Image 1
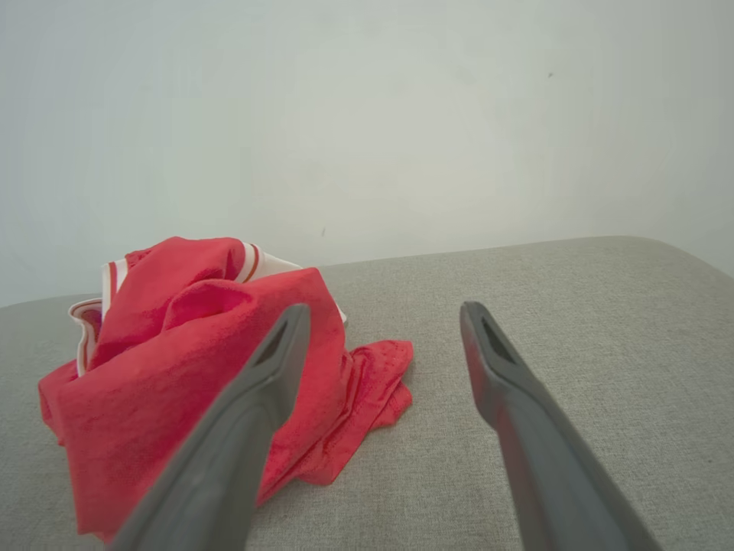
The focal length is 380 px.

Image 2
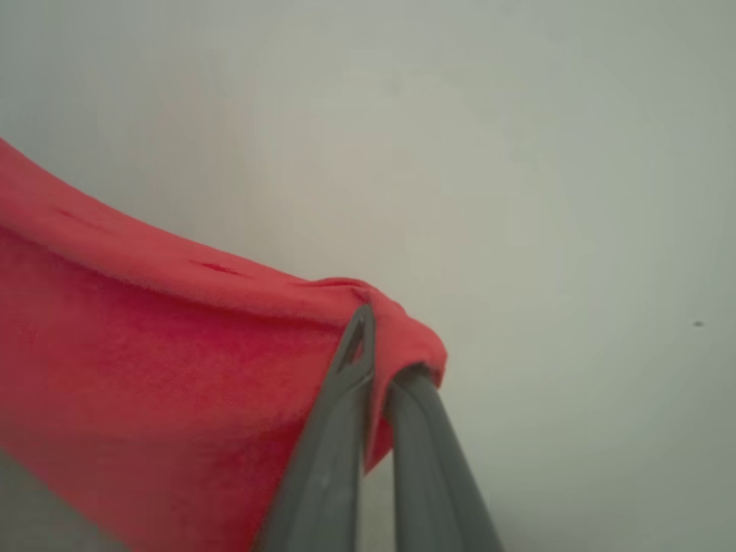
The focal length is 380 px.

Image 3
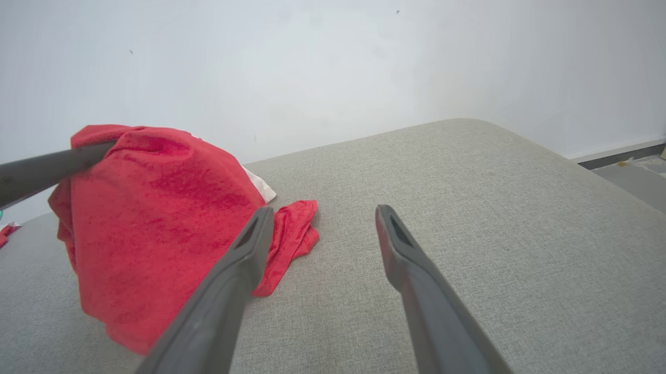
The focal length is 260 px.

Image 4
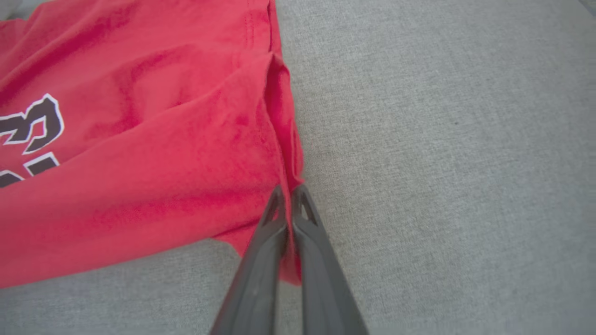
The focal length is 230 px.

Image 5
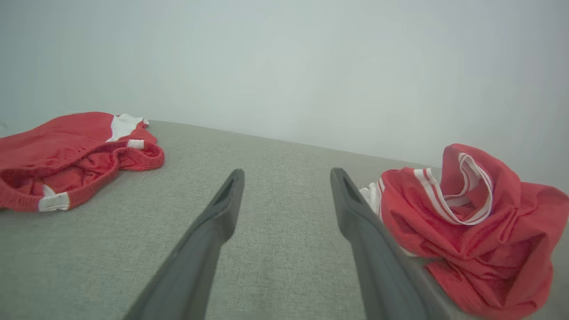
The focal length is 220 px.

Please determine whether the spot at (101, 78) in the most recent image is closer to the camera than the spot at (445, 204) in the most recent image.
no
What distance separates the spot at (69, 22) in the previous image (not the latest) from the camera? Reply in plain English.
Looks like 0.167 metres.
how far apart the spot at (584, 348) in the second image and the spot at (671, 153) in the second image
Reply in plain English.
About 0.198 metres.
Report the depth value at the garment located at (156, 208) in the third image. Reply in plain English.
0.198 metres or so.
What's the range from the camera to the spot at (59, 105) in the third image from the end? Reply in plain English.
Depth: 0.550 metres.
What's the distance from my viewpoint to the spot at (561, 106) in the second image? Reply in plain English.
The spot at (561, 106) in the second image sits about 0.336 metres away.
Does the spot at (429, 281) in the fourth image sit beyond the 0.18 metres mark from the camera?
no
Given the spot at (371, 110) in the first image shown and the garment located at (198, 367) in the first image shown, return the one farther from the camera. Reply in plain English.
Looks like the spot at (371, 110) in the first image shown.
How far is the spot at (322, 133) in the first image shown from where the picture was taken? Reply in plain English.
Its depth is about 0.607 metres.
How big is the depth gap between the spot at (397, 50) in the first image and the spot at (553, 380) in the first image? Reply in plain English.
The gap is 0.302 metres.
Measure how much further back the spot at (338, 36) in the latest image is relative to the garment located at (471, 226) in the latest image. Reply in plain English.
Close to 0.324 metres.
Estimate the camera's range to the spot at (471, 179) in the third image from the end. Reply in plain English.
It's roughly 0.315 metres from the lens.
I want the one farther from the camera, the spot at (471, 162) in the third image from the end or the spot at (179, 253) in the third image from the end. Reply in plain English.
The spot at (471, 162) in the third image from the end is the more distant one.
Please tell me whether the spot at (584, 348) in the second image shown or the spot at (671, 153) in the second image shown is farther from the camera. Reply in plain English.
The spot at (584, 348) in the second image shown sits farther back.
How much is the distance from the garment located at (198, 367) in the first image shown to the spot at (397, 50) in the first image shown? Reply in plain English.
Looks like 0.536 metres.
